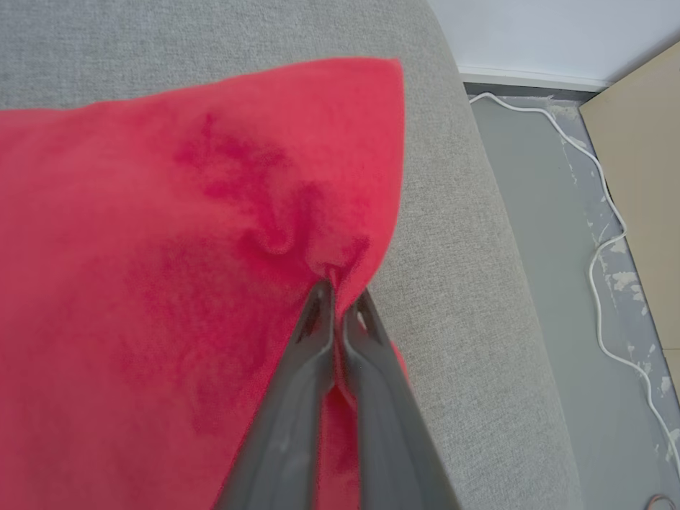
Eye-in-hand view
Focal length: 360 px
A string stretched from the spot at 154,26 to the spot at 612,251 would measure 34 inches.
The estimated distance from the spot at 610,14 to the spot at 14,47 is 27 inches.
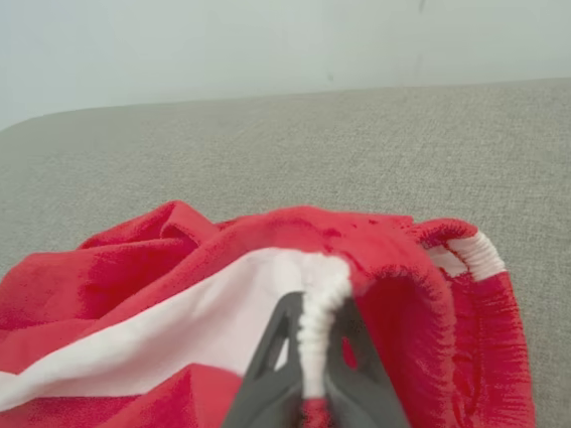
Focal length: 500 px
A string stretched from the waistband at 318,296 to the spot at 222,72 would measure 23 inches.
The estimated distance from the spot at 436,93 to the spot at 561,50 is 7 inches.
